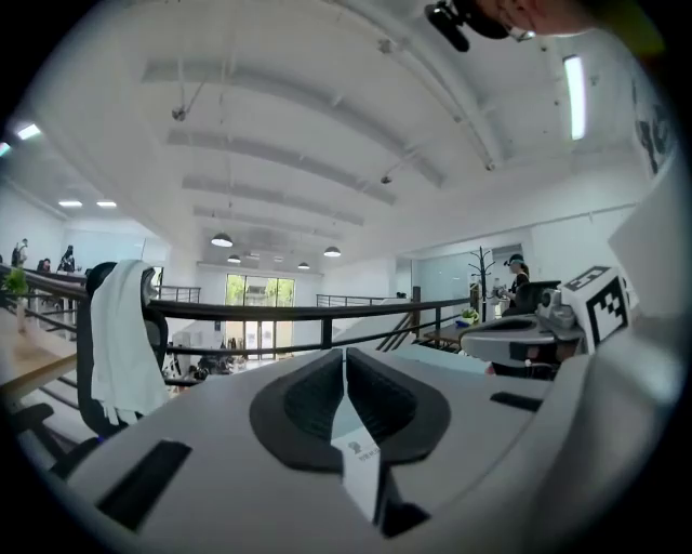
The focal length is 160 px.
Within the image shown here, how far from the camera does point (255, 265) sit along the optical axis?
19.158ft

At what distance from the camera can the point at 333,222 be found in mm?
5353

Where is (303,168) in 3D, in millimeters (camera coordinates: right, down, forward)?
(-837, -2156, 2976)

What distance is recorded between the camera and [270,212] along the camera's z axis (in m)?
4.613

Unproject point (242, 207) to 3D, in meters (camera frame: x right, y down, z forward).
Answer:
(-2.983, -1.936, 4.175)

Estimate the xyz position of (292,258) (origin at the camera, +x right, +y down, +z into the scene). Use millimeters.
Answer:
(-2127, -609, 6551)

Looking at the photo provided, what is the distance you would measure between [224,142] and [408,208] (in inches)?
179.21

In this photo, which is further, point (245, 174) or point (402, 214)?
point (402, 214)

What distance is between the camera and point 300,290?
21.462 ft

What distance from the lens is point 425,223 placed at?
377.6cm

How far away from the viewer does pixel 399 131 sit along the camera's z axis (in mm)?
2103

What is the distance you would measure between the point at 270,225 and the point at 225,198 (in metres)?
1.650

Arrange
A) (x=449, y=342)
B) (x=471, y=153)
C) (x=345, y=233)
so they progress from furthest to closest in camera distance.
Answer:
1. (x=345, y=233)
2. (x=471, y=153)
3. (x=449, y=342)

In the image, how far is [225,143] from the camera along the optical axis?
211.4cm

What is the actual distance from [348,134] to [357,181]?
1360mm

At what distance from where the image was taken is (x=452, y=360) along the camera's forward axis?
698mm

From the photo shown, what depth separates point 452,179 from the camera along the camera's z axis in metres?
2.973

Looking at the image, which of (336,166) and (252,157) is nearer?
(252,157)

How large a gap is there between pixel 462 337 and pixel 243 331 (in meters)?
7.651

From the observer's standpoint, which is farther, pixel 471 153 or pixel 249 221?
pixel 249 221

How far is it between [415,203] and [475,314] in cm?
338.7

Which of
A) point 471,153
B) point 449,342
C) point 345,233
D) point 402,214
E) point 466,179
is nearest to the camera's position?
point 449,342

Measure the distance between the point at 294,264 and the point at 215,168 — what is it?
14.631 ft
